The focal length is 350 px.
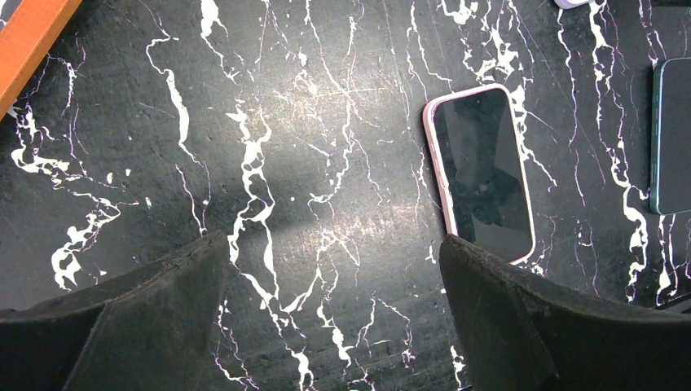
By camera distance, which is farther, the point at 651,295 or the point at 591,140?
the point at 651,295

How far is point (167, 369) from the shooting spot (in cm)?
9.6

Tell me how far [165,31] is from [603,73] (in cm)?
36.3

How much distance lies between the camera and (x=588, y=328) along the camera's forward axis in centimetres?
6.2

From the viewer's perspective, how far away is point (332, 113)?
0.262 meters

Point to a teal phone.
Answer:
[675, 138]

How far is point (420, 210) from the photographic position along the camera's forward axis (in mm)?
287

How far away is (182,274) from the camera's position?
10.5cm

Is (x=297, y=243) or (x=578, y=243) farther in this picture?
(x=578, y=243)

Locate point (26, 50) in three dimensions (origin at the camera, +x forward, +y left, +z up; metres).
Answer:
(0.195, 0.175, 0.083)

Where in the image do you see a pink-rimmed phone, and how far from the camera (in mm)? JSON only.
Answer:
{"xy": [481, 171], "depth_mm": 282}

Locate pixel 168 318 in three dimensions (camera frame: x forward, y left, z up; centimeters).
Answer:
(9.6, 4.7, -3.3)

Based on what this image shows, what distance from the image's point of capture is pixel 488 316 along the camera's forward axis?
10.1 cm

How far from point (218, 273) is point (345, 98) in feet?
0.558

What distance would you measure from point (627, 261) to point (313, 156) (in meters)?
0.328

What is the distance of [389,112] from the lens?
27.1 cm

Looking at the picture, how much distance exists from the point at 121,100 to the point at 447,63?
0.782ft

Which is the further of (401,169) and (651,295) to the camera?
(651,295)

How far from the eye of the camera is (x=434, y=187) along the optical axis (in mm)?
287
